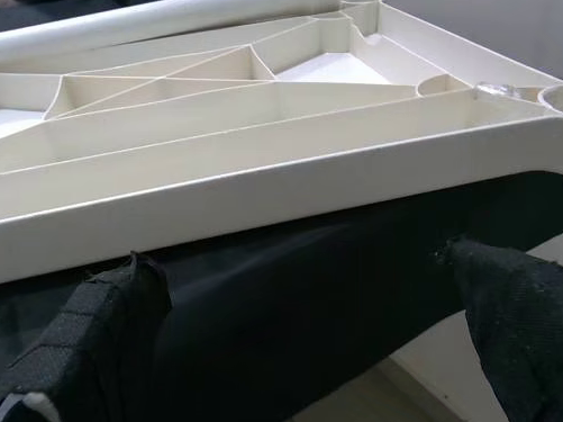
What's the distance from my viewpoint to point <375, 204>? A rough figure will do. Say it as you would aloud.
Answer:
twenty-six centimetres
Which is the more distant of point <176, 242> and point <345, 41>?
Answer:
point <345, 41>
Tell me the distance from the viewpoint to point <316, 227>. A rough figure will do. Say it as you would aloud.
Answer:
twenty-five centimetres
How far away does point <368, 214> sit from the point where this was shot? A rough figure will do. Say it as you would aloud.
Answer:
twenty-six centimetres
Depth estimate for point <161, 81>, please. A rough figure will do. Say it as you would aloud.
Answer:
thirty-six centimetres
